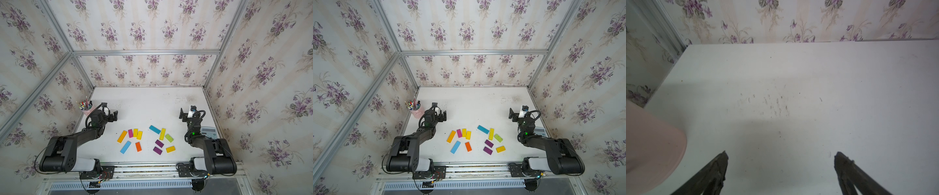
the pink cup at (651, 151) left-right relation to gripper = Left.
